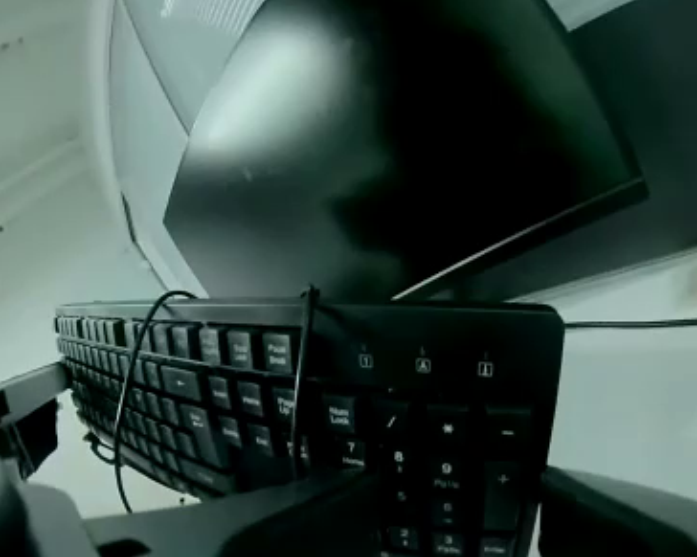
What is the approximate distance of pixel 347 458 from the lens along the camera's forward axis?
0.092m

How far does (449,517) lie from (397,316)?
0.071 metres

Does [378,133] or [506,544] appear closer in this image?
[506,544]

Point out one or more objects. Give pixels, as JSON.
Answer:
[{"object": "keyboard", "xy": [320, 385]}]

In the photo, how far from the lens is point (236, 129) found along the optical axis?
0.343 m

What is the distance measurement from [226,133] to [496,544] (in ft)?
1.445

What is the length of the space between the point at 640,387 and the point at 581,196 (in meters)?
0.147

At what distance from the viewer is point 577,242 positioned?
0.247m

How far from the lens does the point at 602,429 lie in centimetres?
12.3

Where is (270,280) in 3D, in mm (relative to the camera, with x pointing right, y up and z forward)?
(-106, -2, 419)

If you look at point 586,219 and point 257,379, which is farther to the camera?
point 586,219

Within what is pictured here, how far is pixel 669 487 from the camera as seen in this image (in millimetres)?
63

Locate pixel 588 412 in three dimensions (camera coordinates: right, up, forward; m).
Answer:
(0.164, -0.094, 0.141)

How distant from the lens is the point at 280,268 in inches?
15.55

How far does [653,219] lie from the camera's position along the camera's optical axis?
0.176 metres

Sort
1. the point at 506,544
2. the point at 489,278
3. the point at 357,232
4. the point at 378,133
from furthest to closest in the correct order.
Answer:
1. the point at 489,278
2. the point at 357,232
3. the point at 378,133
4. the point at 506,544

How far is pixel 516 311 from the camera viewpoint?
2.86 inches

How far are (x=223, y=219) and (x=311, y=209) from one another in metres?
0.173
